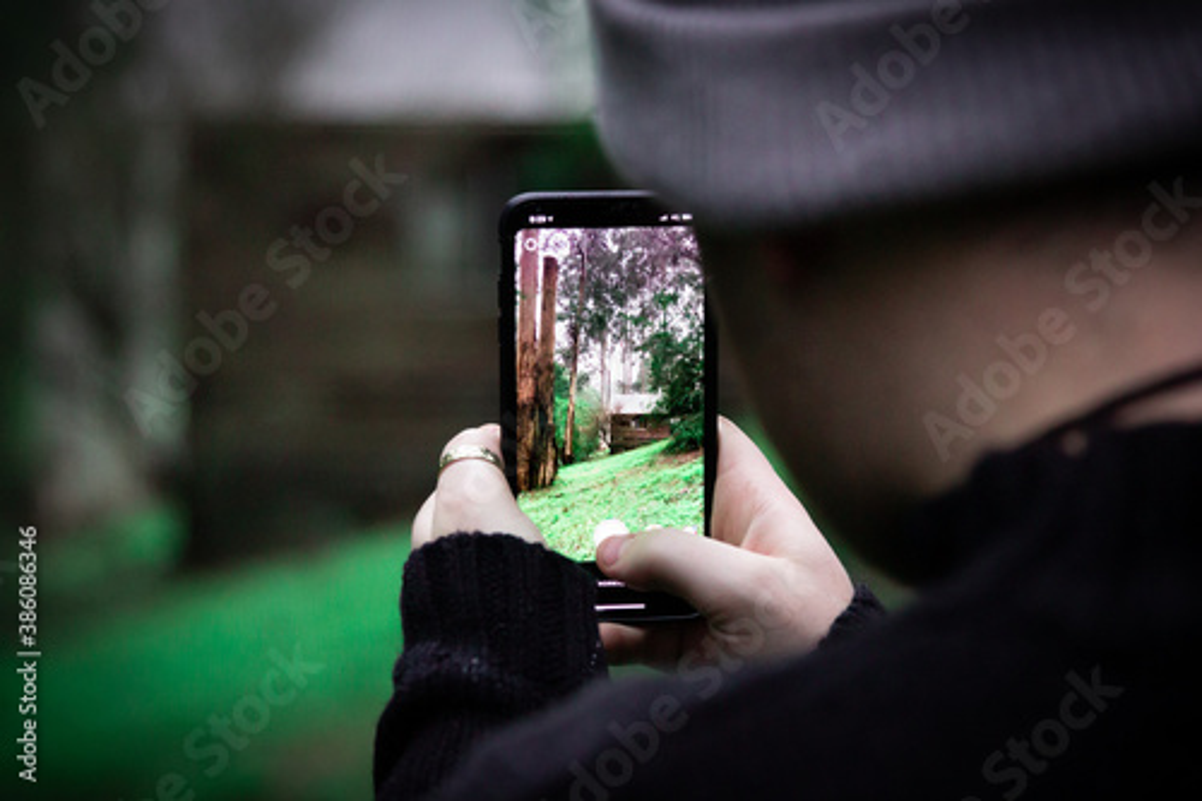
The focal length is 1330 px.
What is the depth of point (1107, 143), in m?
0.242
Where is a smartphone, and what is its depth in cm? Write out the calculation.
Location: (609, 376)
Edge pixels: (590, 193), (628, 621)
Size in the image = sqrt((628 - 590)^2 + (621 - 193)^2) = 430 px
Actual size: about 14.8 cm
Depth = focal length * actual size / size in the image = 1330 * 14.8 / 430 = 45.8 cm
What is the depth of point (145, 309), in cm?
56.5
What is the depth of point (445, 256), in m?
0.565
